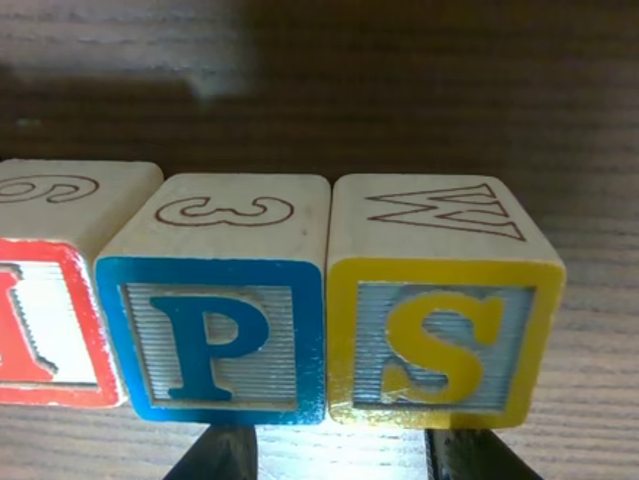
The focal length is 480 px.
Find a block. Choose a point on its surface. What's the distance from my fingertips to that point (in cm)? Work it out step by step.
Where the fingertips would meet: pixel (326, 434), depth ≈ 9.5 cm
Block: pixel (447, 272), depth ≈ 5.9 cm
Forward = object depth - fingertip depth = 5.9 - 9.5 = -3.6 cm
Right of the fingertips ≈ 1.5 cm
Down from the fingertips ≈ -3.3 cm
Distance = √(forward² + right² + down²) = √((-3.6)² + 1.5² + (-3.3)²) = 5.1 cm
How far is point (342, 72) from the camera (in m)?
0.076
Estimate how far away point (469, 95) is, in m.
0.076
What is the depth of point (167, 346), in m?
0.066
